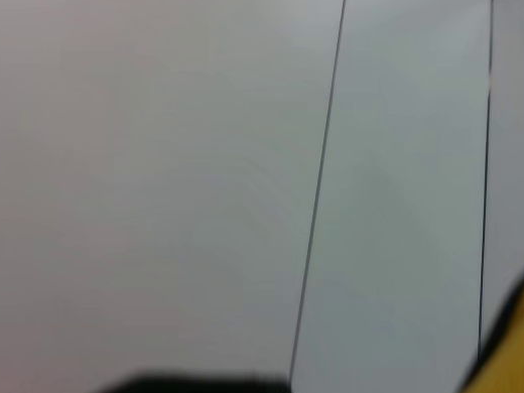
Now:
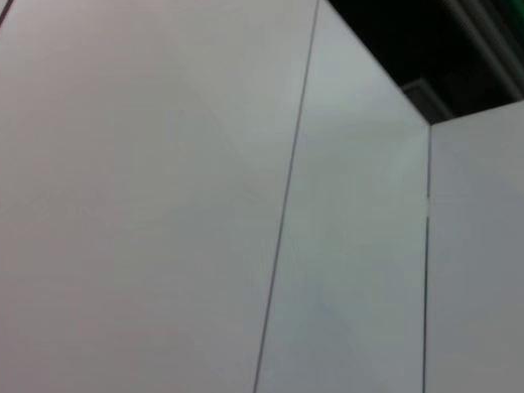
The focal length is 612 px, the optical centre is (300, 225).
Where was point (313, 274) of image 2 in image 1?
[368, 123]
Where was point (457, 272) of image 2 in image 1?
out of view
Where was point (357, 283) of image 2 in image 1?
[414, 136]
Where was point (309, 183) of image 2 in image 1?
[364, 23]
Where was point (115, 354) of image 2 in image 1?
[162, 190]
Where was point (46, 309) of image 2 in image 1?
[87, 139]
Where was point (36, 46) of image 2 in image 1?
out of view
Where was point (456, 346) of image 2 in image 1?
[519, 203]
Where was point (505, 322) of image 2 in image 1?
out of view
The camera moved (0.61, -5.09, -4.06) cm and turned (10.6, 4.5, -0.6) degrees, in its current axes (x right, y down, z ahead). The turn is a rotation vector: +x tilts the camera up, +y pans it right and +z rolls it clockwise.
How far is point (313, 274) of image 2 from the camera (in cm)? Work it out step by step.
Match in image 1: (368, 123)
Lens distortion: small
Corrected for the turn = (368, 123) rotated by (-10.6, -4.5, 0.6) degrees = (319, 238)
Disparity in y = 238 - 274 = -36 px
Pixels from centre = 238 - 225 = 13 px
Depth = (focal length × move down - pixels from centre × move ahead) / disparity = (612 × (-5.09) - 13 × (-4.06)) / (-36) = (-3115.08 - (-52.78)) / (-36) = -3062.3 / (-36) = 85.1 cm
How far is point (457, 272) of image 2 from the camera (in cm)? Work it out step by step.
Match in image 1: out of view, so can't triangulate
Depth ≈ 111.2 cm
